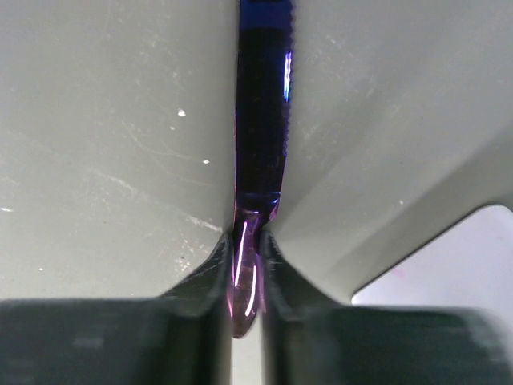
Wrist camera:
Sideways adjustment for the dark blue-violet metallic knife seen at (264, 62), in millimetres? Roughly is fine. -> 6 to the right
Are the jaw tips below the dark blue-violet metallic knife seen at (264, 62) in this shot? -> yes
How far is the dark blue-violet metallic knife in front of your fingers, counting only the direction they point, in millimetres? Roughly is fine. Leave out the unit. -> 15
